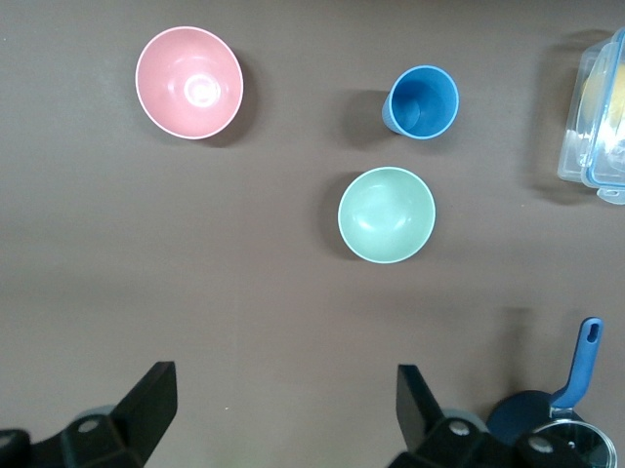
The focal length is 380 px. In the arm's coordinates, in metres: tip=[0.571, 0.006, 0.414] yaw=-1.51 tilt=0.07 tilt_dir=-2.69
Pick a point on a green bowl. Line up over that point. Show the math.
Green bowl: pixel (387, 210)
Where the gripper would land: (297, 226)
Error right in the picture ≈ 0.135 m
Error up in the picture ≈ 0.023 m
Picture right, in the arm's axes = (cos(yaw), sin(yaw)) = (cos(-1.51), sin(-1.51)) = (0.061, -0.998)
Picture up, in the arm's axes = (-sin(yaw), cos(yaw)) = (0.998, 0.061)
Move = error right × picture right + error up × picture up = 0.135 × (0.061, -0.998) + 0.023 × (0.998, 0.061) = (0.031, -0.133) m
Goal = tip + move = (0.571, 0.006) + (0.031, -0.133) = (0.602, -0.127) m
Length of the move = √(0.031² + (-0.133)²) = 0.137 m
Already lined up (within 0.02 m)? 0.137 ≥ 0.02, so no
